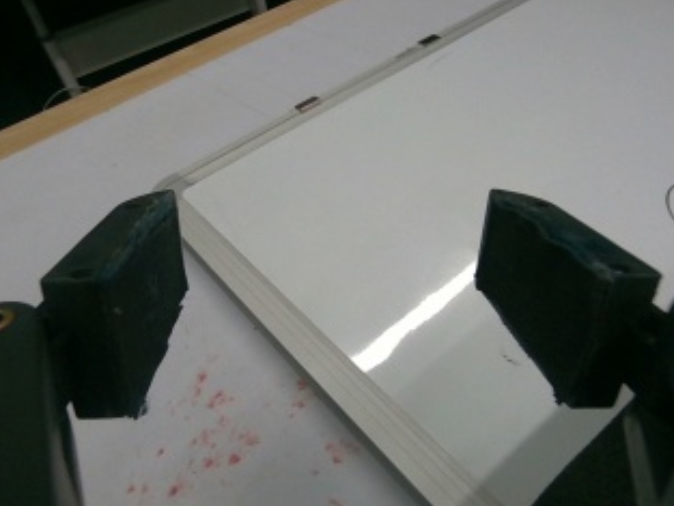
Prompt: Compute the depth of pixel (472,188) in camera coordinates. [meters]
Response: 0.261m.

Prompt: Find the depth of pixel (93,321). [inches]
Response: 2.8in.

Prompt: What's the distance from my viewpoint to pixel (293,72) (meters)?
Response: 0.392m.

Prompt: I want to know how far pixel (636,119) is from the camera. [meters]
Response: 0.289m.

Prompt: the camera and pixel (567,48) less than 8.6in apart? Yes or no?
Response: No.

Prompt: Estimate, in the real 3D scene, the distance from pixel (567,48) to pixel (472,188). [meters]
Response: 0.185m.

